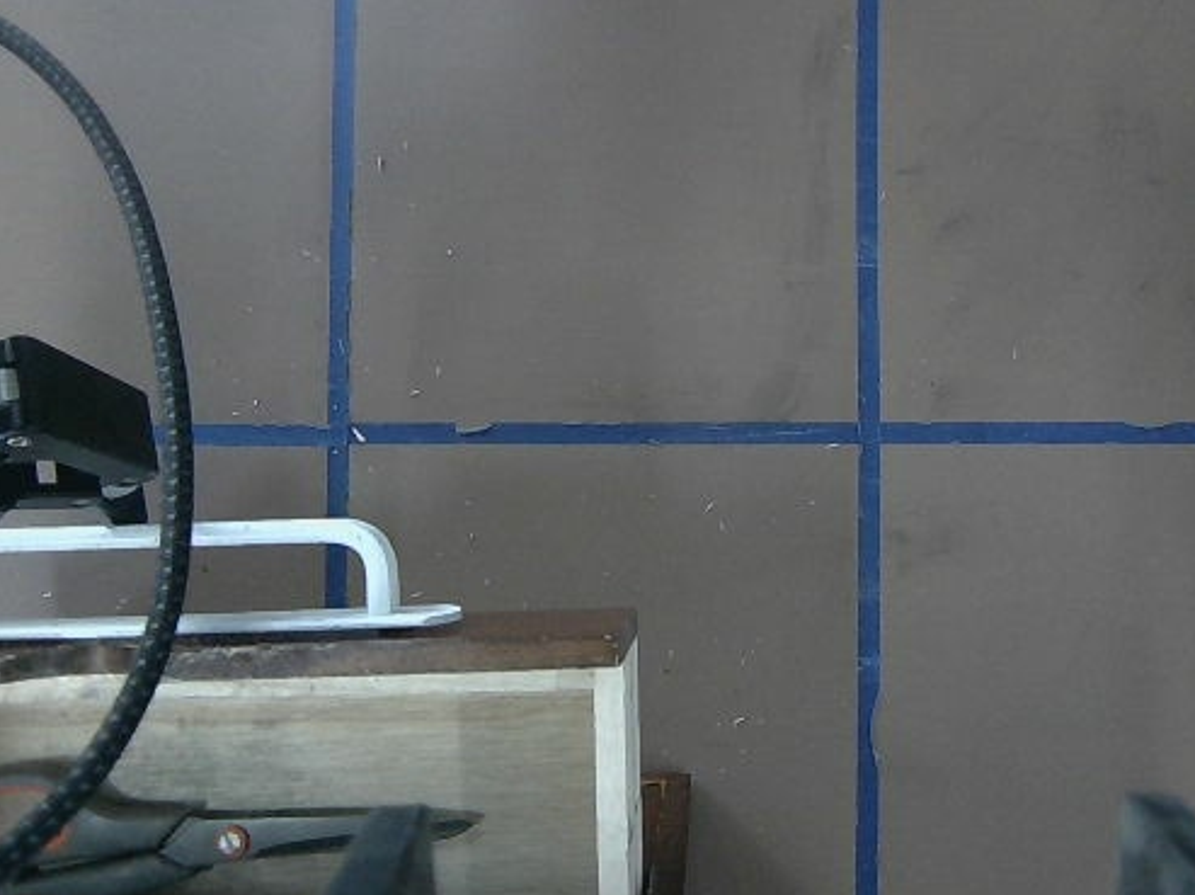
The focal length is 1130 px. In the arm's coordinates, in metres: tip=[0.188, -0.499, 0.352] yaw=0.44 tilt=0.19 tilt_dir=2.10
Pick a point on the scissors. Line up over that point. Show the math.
Scissors: pixel (127, 847)
Spot straight below the gripper: (733, 615)
Offset right in the image ~ -0.205 m
Offset up in the image ~ -0.063 m
Image right, in the arm's axes = (cos(yaw), sin(yaw)) = (cos(0.44), sin(0.44)) = (0.905, 0.426)
Image up, in the arm's axes = (-sin(yaw), cos(yaw)) = (-0.426, 0.905)
Move = offset right * image right + offset up * image up = -0.205 * (0.905, 0.426) + (-0.063) * (-0.426, 0.905) = (-0.159, -0.144) m
Target = tip + move = (0.188, -0.499) + (-0.159, -0.144) = (0.029, -0.643) m
Distance to move = sqrt((-0.159)**2 + (-0.144)**2) = 0.215 m
Already lined up (within 0.02 m)? 0.215 >= 0.02, so no
